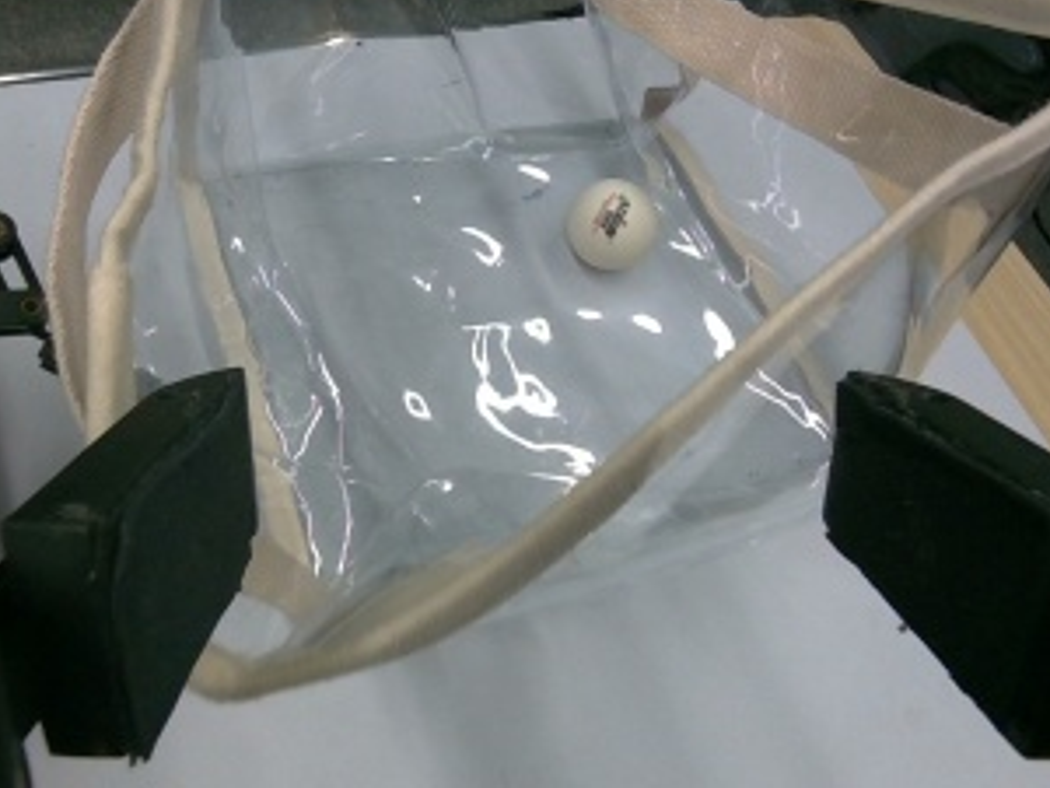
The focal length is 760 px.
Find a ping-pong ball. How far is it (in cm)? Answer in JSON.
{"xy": [610, 218], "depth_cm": 35.7}
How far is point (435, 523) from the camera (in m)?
0.288
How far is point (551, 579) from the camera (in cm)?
28.6
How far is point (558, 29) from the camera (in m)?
0.419
